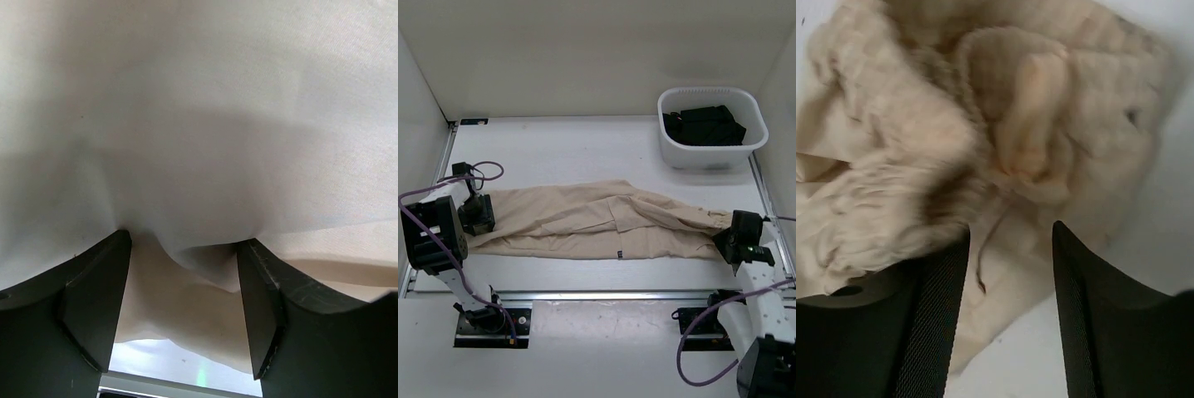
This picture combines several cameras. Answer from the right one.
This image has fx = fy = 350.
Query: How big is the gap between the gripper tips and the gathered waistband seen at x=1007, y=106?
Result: about 55 mm
